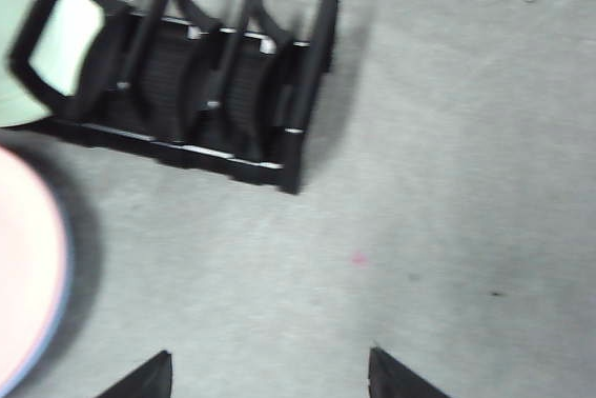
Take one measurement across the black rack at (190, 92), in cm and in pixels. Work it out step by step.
True span: about 18.5 cm
Opposite edges: (21, 29), (316, 97)
Span in the image = sqrt((316 - 21)^2 + (97 - 29)^2) = 303 px
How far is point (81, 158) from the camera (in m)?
0.356
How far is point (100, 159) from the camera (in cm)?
35.5
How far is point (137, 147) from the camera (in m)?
0.335
